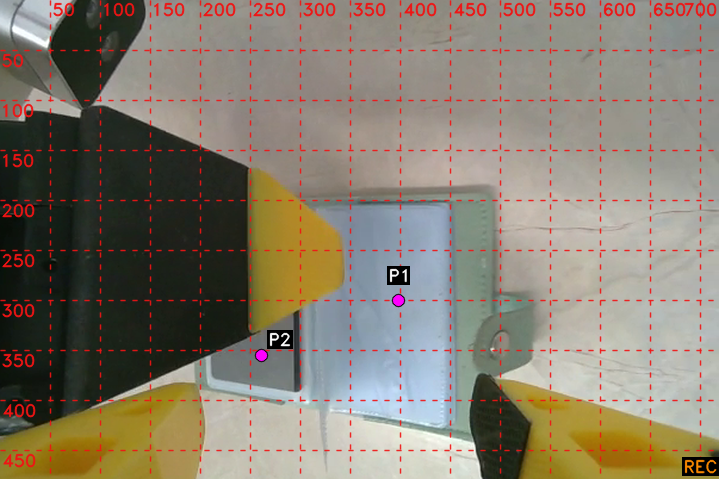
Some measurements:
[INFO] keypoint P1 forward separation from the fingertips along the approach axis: 10.8 centimeters
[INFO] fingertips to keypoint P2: 14.8 centimeters
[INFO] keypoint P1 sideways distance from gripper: 2.8 centimeters right
